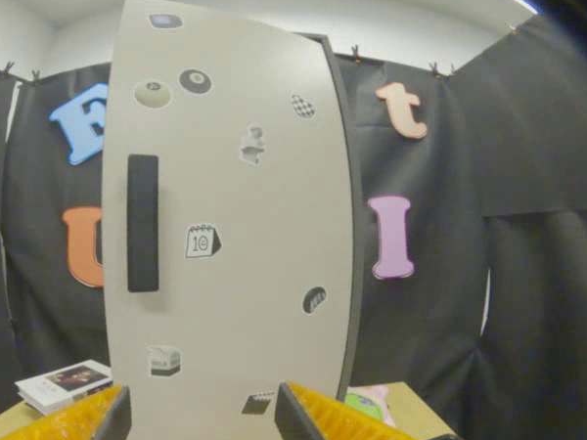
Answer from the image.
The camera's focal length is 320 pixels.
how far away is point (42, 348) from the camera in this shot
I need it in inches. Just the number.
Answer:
30.4
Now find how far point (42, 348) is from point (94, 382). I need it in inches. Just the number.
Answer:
16.8
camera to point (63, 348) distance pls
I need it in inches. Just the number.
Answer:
31.6
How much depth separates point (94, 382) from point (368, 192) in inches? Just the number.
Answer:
19.8
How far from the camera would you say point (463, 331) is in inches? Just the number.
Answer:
41.7
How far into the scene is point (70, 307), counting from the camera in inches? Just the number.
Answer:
32.4
